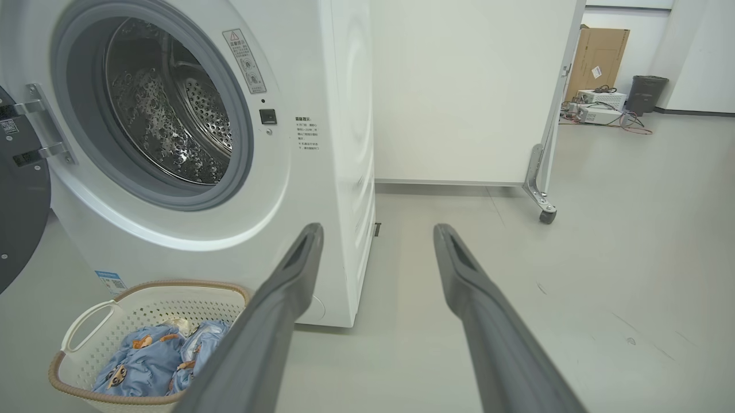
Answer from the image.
Measure how much further back the point at x=171, y=323 is relative to the point at x=234, y=346.
51.6 centimeters
Camera-to-point at x=535, y=268 range?
74.6 centimeters
how far is the point at x=171, y=323 from the point at x=233, y=190 in real life
34.5 centimeters
How far off is the point at x=233, y=190 from whoever took this picture?
45.9 centimeters
Compute the depth of the point at x=480, y=39 in camera coordinates.
80.9 centimeters
Could you work out the distance between the point at x=347, y=343 and the point at x=535, y=268?
53.3 centimeters
